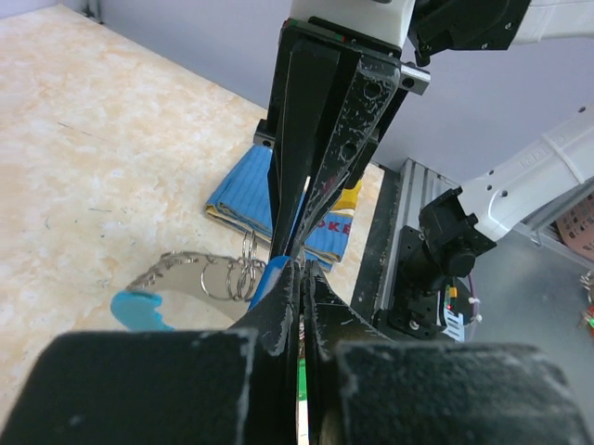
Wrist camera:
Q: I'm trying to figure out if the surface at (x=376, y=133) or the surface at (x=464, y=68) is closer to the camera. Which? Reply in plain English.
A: The surface at (x=376, y=133) is the nearer one.
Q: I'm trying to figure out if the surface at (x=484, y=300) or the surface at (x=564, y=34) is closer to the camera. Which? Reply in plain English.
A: The surface at (x=564, y=34) is the nearer one.
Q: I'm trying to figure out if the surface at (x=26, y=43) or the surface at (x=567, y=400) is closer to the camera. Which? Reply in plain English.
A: The surface at (x=567, y=400) is the nearer one.
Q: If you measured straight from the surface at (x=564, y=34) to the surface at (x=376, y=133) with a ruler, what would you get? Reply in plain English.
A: Straight line: 7.1 in.
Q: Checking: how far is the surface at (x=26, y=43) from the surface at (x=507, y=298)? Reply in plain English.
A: Looks like 34.8 in.
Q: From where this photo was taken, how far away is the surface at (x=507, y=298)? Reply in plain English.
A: I'd say 23.1 in.
